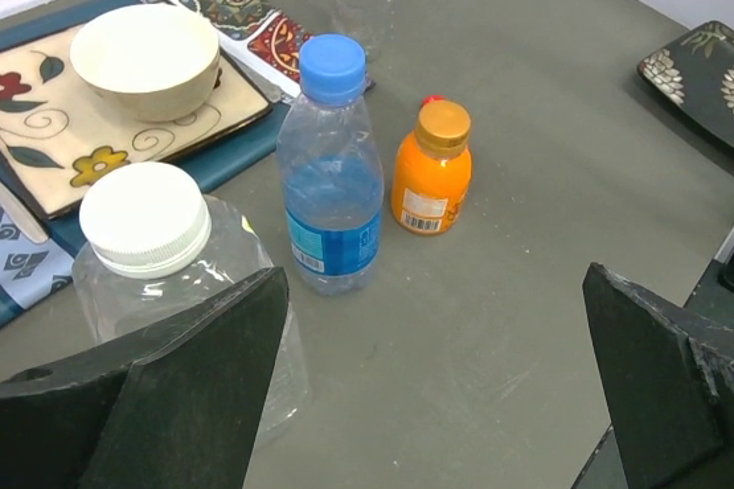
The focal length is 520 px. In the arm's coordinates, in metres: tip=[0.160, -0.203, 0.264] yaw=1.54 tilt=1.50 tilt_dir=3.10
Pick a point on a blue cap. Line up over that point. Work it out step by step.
Blue cap: at (331, 58)
Spot straight below the gripper: (387, 455)
Error right in the image ≈ -0.046 m
Error up in the image ≈ 0.133 m
Image right, in the arm's axes = (cos(yaw), sin(yaw)) = (cos(1.54), sin(1.54)) = (0.031, 1.000)
Image up, in the arm's axes = (-sin(yaw), cos(yaw)) = (-1.000, 0.031)
Move = error right × image right + error up × image up = -0.046 × (0.031, 1.000) + 0.133 × (-1.000, 0.031) = (-0.134, -0.042) m
New position = tip + move = (0.160, -0.203) + (-0.134, -0.042) = (0.026, -0.245) m
Distance to move = √((-0.134)² + (-0.042)²) = 0.140 m
Lined up before the move (within 0.02 m)? 0.140 ≥ 0.02, so no
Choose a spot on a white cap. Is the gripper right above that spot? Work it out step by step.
White cap: at (146, 224)
Spot straight below the gripper: (387, 455)
Error right in the image ≈ -0.096 m
Error up in the image ≈ 0.027 m
Image right, in the arm's axes = (cos(yaw), sin(yaw)) = (cos(1.54), sin(1.54)) = (0.031, 1.000)
Image up, in the arm's axes = (-sin(yaw), cos(yaw)) = (-1.000, 0.031)
Move = error right × image right + error up × image up = -0.096 × (0.031, 1.000) + 0.027 × (-1.000, 0.031) = (-0.030, -0.095) m
New position = tip + move = (0.160, -0.203) + (-0.030, -0.095) = (0.130, -0.298) m
Distance to move = √((-0.030)² + (-0.095)²) = 0.100 m
Lined up (within 0.02 m)? 0.100 ≥ 0.02, so no
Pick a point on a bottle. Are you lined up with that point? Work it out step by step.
Bottle: at (331, 168)
Spot straight below the gripper: (387, 455)
Error right in the image ≈ -0.046 m
Error up in the image ≈ 0.115 m
Image right, in the arm's axes = (cos(yaw), sin(yaw)) = (cos(1.54), sin(1.54)) = (0.031, 1.000)
Image up, in the arm's axes = (-sin(yaw), cos(yaw)) = (-1.000, 0.031)
Move = error right × image right + error up × image up = -0.046 × (0.031, 1.000) + 0.115 × (-1.000, 0.031) = (-0.116, -0.042) m
New position = tip + move = (0.160, -0.203) + (-0.116, -0.042) = (0.044, -0.245) m
Distance to move = √((-0.116)² + (-0.042)²) = 0.123 m
Lined up (within 0.02 m)? 0.123 ≥ 0.02, so no
